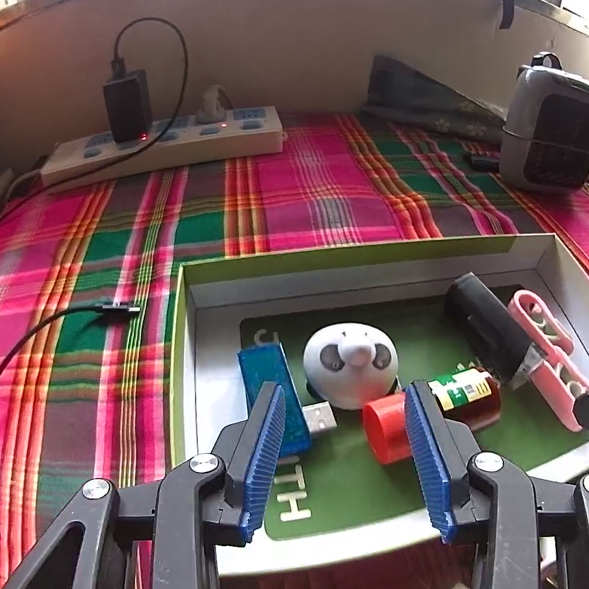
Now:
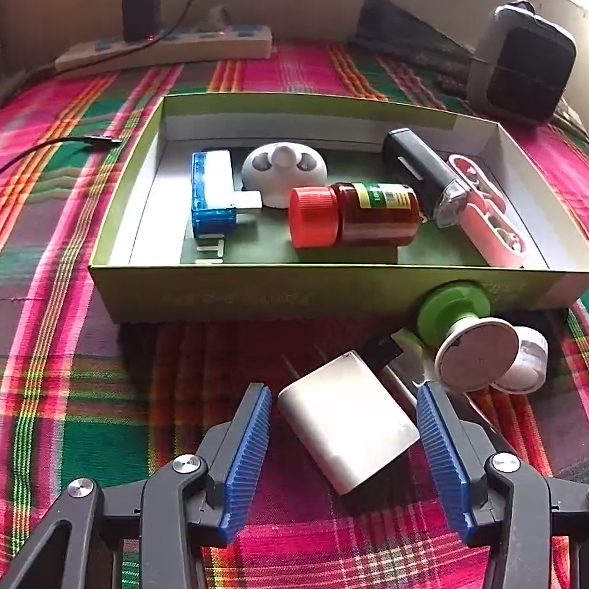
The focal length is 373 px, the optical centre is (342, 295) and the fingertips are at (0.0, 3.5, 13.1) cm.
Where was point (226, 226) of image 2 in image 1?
[301, 449]
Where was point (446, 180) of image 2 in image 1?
[522, 347]
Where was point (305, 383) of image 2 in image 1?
out of view
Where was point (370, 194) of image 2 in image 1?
[450, 394]
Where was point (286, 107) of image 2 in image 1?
[331, 261]
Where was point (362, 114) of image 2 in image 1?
[416, 256]
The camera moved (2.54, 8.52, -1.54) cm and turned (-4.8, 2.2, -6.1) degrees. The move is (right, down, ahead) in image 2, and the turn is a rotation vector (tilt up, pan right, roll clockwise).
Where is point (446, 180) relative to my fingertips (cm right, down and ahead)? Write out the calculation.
Same point in image 1: (522, 347)
Lens distortion: too large to triangulate
Depth ≈ 19.4 cm
Right of the camera ≈ 5.8 cm
Down from the camera ≈ -6.4 cm
From the fingertips = (right, down, depth) − fingertips = (5.8, -6.4, 19.4) − (0.0, 3.5, 13.1) = (5.8, -9.9, 6.3) cm
If I closed now, would that point be between the fingertips? no
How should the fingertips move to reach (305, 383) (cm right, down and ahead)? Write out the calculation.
Same point in image 1: out of view, so can't triangulate
Depth ≈ 12.0 cm
Right of the camera = (x − centre x) × depth / focal length = (305 − 342) × 12.0 / 373 = -1.2 cm
Down from the camera = (y − centre y) × depth / focal length = (383 − 295) × 12.0 / 373 = 2.8 cm
From the fingertips = (right, down, depth) − fingertips = (-1.2, 2.8, 12.0) − (0.0, 3.5, 13.1) = (-1.2, -0.7, -1.1) cm
If I closed now, would that point be between the fingertips? yes
